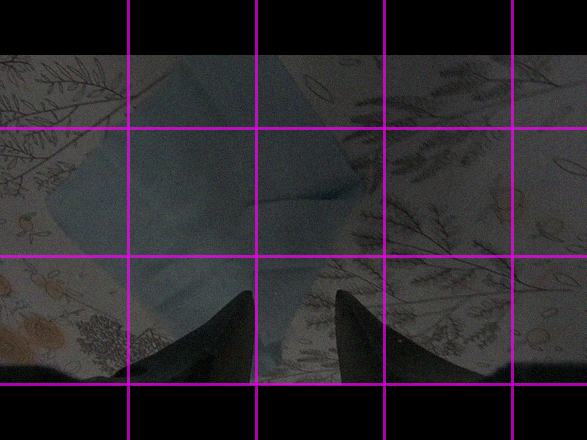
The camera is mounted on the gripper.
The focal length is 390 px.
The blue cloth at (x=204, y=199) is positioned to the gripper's left.
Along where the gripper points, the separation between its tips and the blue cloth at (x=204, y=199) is 4.6 centimetres.
